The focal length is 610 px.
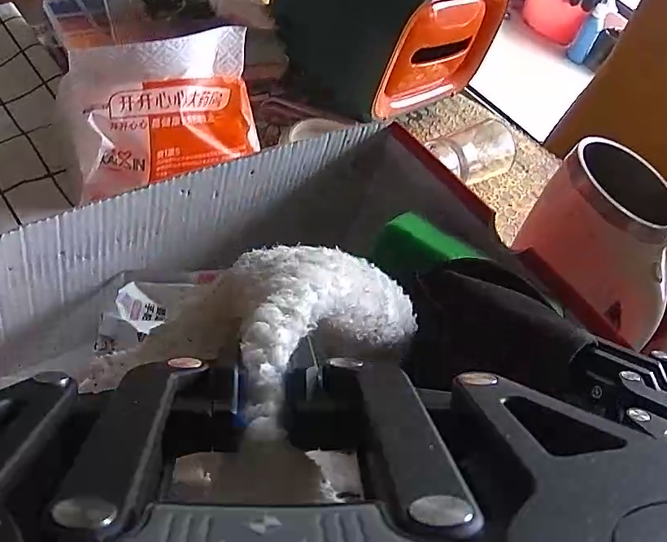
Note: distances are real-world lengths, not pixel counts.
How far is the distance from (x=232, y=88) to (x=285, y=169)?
0.11 metres

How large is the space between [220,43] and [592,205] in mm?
263

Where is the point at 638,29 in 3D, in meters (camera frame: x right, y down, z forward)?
(0.542, -0.392, 0.899)

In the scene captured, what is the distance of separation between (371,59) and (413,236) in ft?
0.72

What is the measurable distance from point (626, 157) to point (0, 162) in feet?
1.45

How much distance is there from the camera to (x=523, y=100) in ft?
6.56

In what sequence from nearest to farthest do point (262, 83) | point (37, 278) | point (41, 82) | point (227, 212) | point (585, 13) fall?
point (37, 278) → point (227, 212) → point (41, 82) → point (262, 83) → point (585, 13)

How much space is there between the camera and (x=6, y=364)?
286mm

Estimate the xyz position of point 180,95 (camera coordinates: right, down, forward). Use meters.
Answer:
(-0.096, -0.110, 0.365)

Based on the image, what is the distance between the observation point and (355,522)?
0.06 meters

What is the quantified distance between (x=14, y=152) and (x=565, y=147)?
957 millimetres

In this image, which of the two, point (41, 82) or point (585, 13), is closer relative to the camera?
point (41, 82)

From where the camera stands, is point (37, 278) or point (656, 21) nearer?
point (37, 278)

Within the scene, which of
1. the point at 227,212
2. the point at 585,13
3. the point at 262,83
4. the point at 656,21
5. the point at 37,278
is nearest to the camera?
the point at 37,278

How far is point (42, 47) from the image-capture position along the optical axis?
450 mm

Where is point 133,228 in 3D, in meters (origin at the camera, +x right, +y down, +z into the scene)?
(-0.095, -0.019, 0.281)

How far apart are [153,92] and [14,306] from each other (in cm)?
16.8

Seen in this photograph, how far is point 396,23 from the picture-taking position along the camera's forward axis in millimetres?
447

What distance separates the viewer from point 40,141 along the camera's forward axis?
0.40 m

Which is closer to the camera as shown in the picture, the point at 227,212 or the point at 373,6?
the point at 227,212

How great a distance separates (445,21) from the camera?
49.1 centimetres

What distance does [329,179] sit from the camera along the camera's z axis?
36.9 cm

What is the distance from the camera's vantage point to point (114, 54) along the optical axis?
335 millimetres
